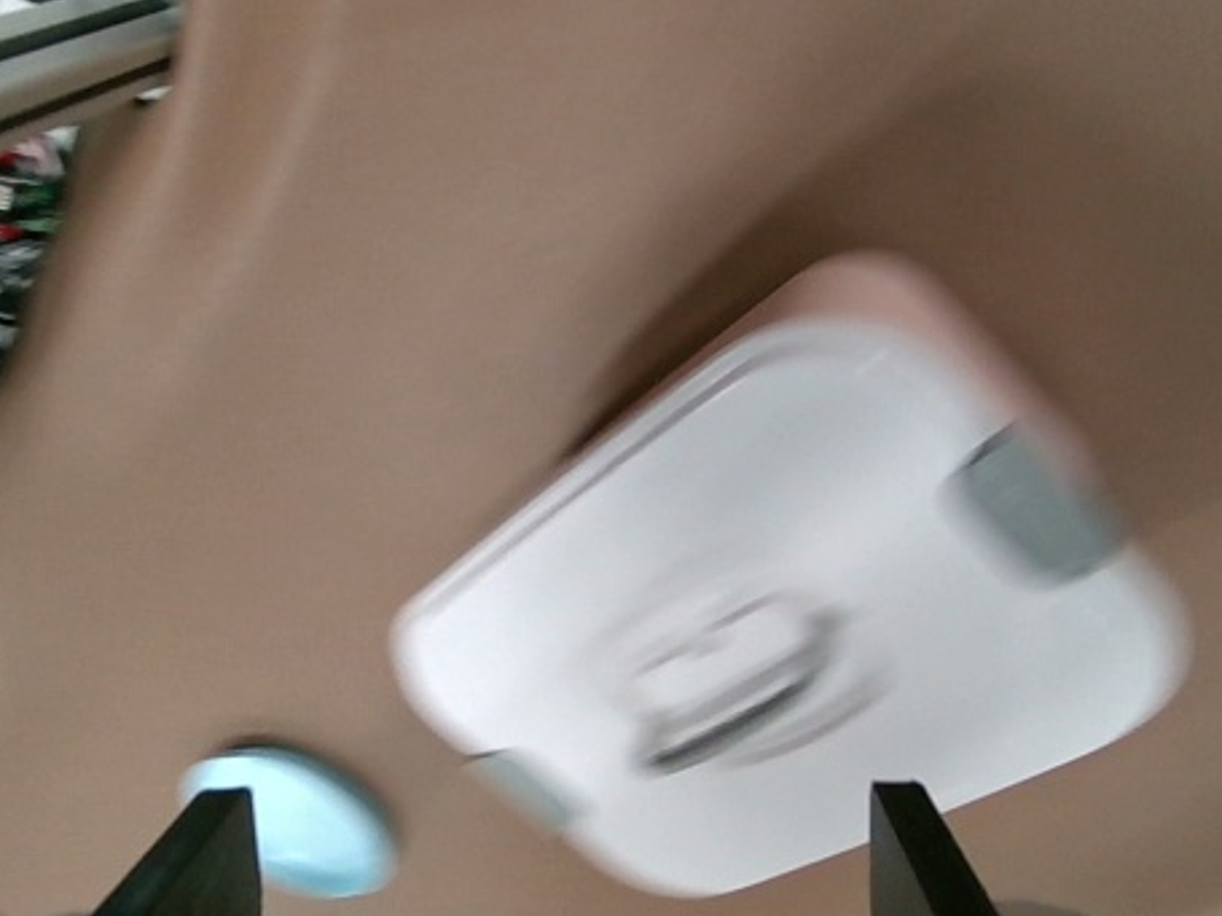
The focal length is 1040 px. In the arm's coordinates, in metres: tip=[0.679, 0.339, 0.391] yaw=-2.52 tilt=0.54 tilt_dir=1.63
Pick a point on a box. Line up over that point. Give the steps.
Box: pixel (841, 560)
Spot straight below the gripper: (855, 119)
Offset right in the picture ≈ 0.026 m
Offset up in the picture ≈ -0.133 m
Picture right, in the arm's axes = (cos(yaw), sin(yaw)) = (cos(-2.52), sin(-2.52)) = (-0.813, -0.582)
Picture up, in the arm's axes = (-sin(yaw), cos(yaw)) = (0.582, -0.813)
Move = offset right * picture right + offset up * picture up = 0.026 * (-0.813, -0.582) + (-0.133) * (0.582, -0.813) = (-0.099, 0.093) m
Target = tip + move = (0.679, 0.339) + (-0.099, 0.093) = (0.580, 0.432) m
Length of the move = sqrt((-0.099)^2 + 0.093^2) = 0.136 m
Already lined up (within 0.02 m)? 0.136 >= 0.02, so no
